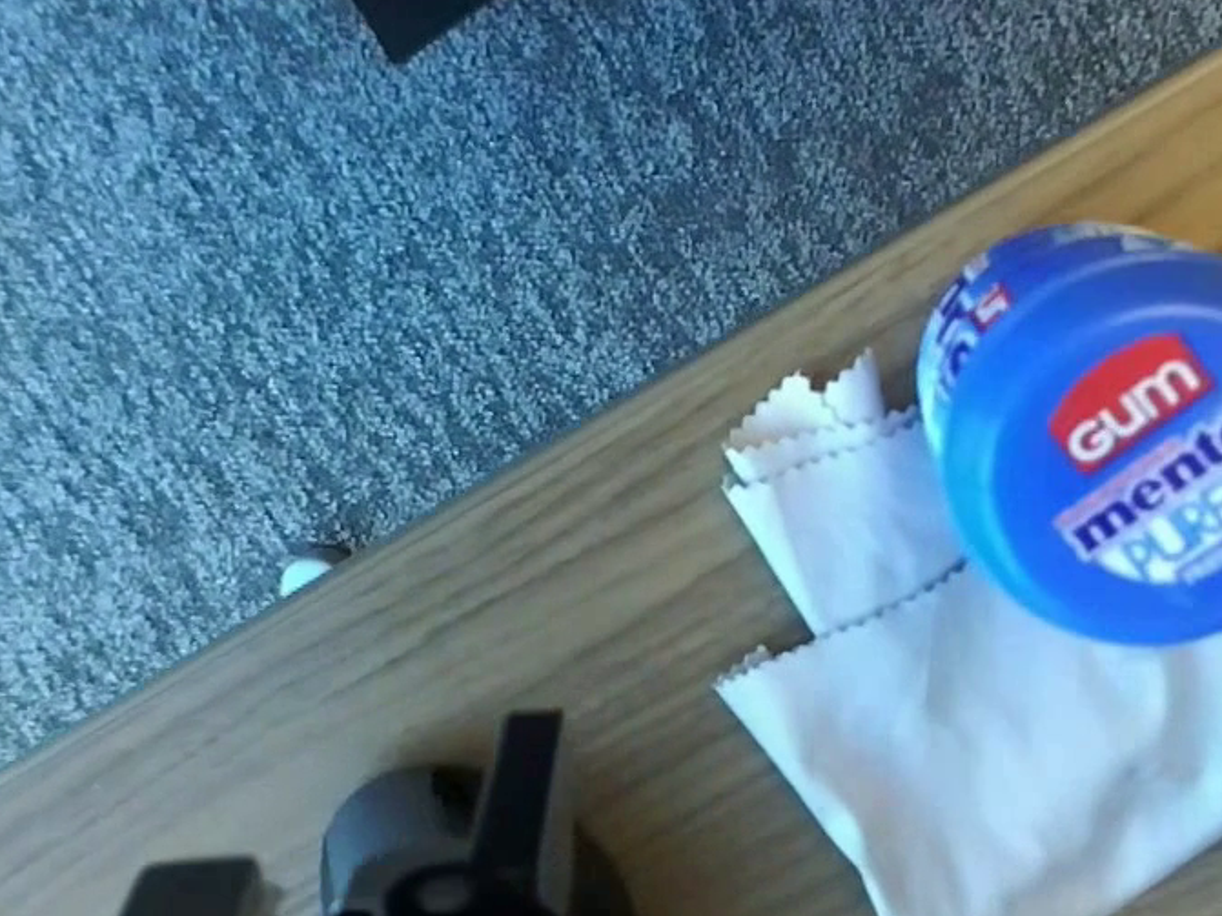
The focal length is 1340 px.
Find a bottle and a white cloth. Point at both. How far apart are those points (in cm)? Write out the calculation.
Bottle: at (1155, 447), depth ≈ 17.7 cm
White cloth: at (1046, 783), depth ≈ 29.3 cm
Offset in the image plane ≈ 6.1 cm
Depth offset = 29.3 - 17.7 = 11.6 cm
Distance = √(offset in the image plane² + depth offset²) = √(6.1² + 11.6²) = 13.1 cm
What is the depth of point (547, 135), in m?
0.979
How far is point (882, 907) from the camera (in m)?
0.300
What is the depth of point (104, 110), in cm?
101.3
